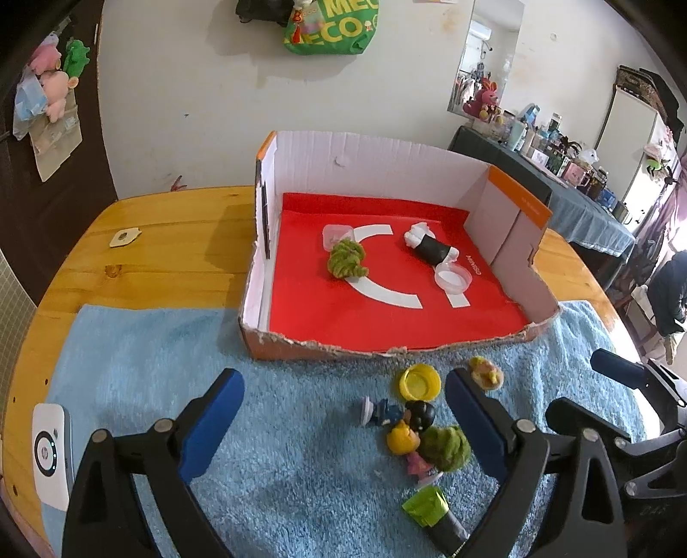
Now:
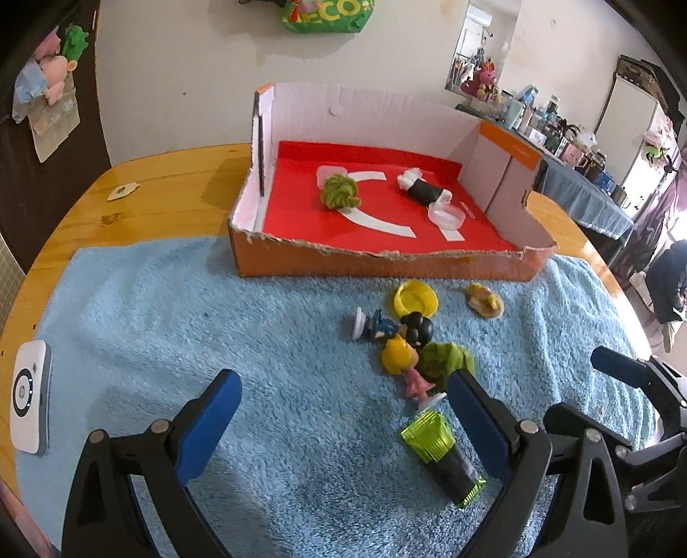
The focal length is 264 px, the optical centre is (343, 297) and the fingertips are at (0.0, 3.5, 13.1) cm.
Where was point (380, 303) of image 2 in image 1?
[386, 386]
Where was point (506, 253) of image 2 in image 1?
[509, 337]
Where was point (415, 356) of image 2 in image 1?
[417, 441]
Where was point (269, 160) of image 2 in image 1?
[273, 217]
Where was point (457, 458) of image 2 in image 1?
[449, 523]
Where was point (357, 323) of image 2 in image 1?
[365, 413]
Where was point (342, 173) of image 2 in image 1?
[349, 232]
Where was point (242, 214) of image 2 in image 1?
[250, 303]
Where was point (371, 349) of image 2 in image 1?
[378, 431]
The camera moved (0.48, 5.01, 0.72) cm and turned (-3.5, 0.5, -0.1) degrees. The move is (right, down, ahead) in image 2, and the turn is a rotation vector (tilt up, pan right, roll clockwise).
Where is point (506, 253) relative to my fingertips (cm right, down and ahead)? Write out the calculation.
Match in image 1: (509, 337)
Lens distortion: too large to triangulate
Estimated depth ≈ 15.9 cm
Right of the camera ≈ 11.4 cm
Down from the camera ≈ -3.1 cm
From the fingertips = (right, down, depth) - fingertips = (11.4, -3.1, 15.9) - (0.0, 3.5, 13.1) = (11.4, -6.6, 2.8) cm
Between the fingers? no
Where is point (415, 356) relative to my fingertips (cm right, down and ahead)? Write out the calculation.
Match in image 1: (417, 441)
Lens distortion: too large to triangulate
Estimated depth ≈ 14.6 cm
Right of the camera ≈ 4.1 cm
Down from the camera ≈ 3.4 cm
From the fingertips = (right, down, depth) - fingertips = (4.1, 3.4, 14.6) - (0.0, 3.5, 13.1) = (4.1, -0.1, 1.5) cm
Between the fingers? maybe
